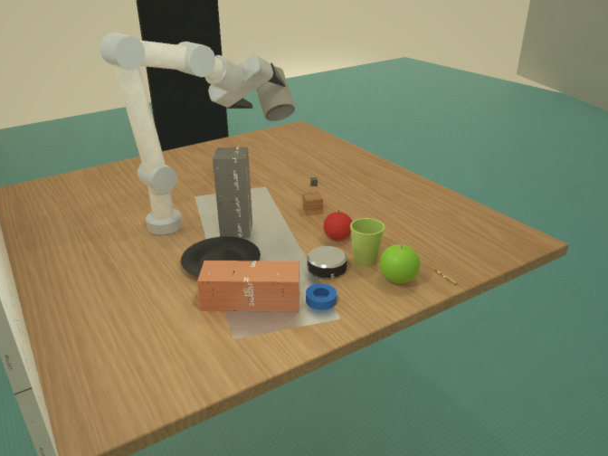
Q: Quick one: depth of the plate near x=218, y=252 in centimetres?
A: 119.8 centimeters
Q: Does the gap between the lens and the box near x=250, y=286 exceed 70 centimeters?
A: yes
Q: How far away from the viewer does the point at x=247, y=390 sit in centimetres?
A: 84.8 centimeters
Q: What depth does the camera see the cup near x=365, y=242 at in centimetres?
A: 111.2 centimeters
Q: I'd like the distance from the camera to the point at x=255, y=256. Give it in centimetres.
A: 116.4 centimeters
